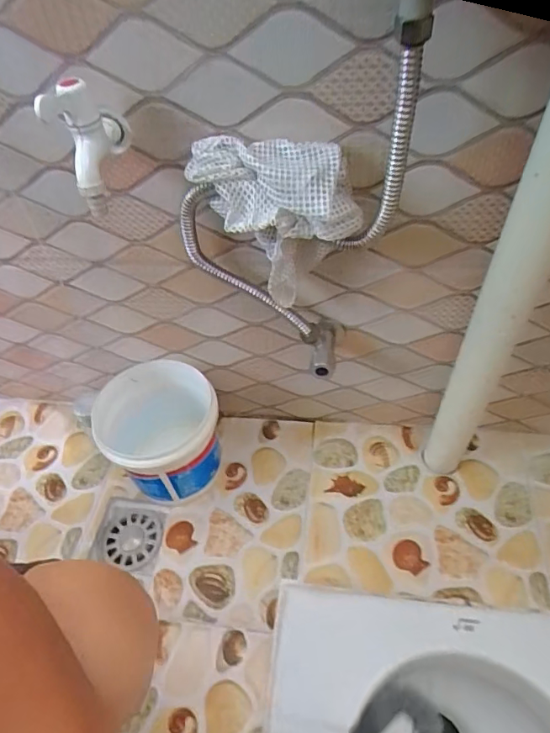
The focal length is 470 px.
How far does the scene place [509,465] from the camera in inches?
26.32

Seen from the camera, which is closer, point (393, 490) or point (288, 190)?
point (288, 190)

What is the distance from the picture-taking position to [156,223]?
0.51m

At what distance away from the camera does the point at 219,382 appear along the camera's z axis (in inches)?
27.56

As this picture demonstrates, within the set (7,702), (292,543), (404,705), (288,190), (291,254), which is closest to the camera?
(7,702)

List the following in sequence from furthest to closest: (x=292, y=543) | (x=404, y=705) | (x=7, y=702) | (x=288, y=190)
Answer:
(x=292, y=543), (x=404, y=705), (x=288, y=190), (x=7, y=702)

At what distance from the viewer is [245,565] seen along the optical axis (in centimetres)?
60.7

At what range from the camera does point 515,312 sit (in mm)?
479

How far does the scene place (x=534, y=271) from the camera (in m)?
0.44

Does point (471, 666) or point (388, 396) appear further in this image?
point (388, 396)

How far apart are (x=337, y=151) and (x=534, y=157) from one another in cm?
15.2

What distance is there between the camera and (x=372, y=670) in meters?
0.52

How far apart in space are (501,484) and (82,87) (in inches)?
26.29

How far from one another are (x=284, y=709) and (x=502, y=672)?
0.795 ft

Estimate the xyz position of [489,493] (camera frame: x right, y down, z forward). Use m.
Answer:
(0.293, 0.173, 0.646)

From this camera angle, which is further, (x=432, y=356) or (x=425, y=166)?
(x=432, y=356)

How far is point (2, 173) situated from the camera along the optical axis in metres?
0.49

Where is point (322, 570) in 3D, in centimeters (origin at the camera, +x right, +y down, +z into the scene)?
(6.0, 25.7, 59.4)

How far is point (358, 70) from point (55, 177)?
310mm

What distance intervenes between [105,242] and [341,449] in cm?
42.6

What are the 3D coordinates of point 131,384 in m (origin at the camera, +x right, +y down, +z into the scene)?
(-0.198, 0.025, 0.653)

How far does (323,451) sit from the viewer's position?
704mm

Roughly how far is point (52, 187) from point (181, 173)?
0.462 ft
